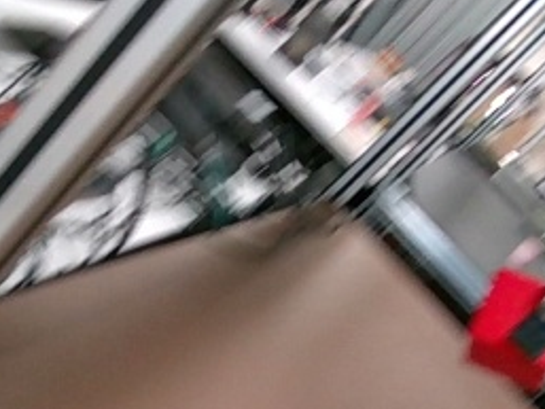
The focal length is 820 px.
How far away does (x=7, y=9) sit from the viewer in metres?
1.066

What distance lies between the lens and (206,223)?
3.619ft

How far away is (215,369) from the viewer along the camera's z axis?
2.725 feet

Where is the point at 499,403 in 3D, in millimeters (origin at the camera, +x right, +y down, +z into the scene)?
(412, 362, 1470)

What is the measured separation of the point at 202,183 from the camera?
3.667 ft

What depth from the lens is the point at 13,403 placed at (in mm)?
585

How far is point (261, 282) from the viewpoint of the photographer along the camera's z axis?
1095mm

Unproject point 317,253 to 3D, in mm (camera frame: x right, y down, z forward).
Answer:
(74, 81, 1359)

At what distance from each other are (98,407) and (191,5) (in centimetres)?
39.0

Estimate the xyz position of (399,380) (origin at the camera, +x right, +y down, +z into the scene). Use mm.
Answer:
(186, 257, 1190)

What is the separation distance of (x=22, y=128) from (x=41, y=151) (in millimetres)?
14

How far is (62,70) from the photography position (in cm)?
39.1

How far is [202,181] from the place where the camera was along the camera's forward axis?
1119 millimetres

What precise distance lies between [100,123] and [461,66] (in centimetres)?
114.9

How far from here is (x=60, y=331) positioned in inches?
27.20
